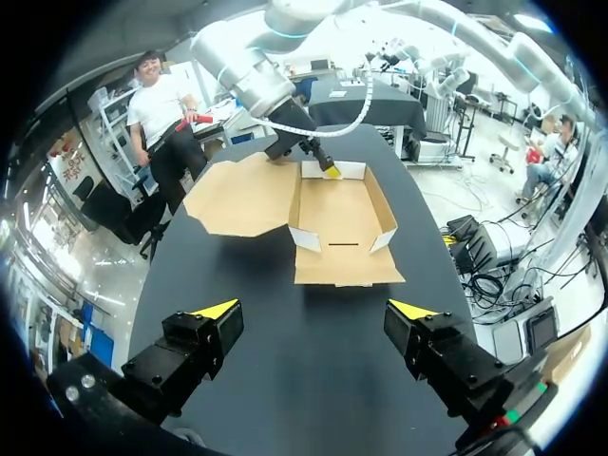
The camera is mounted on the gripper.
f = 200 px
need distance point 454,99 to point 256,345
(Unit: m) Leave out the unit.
2.257
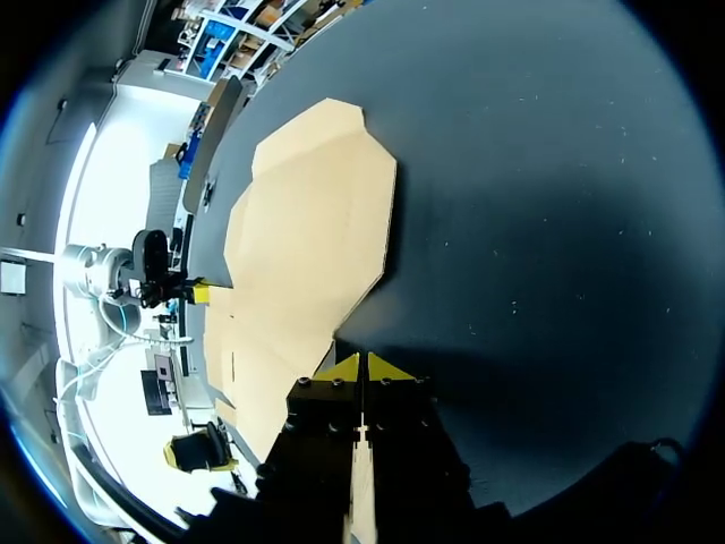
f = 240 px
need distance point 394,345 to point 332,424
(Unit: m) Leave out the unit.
0.056
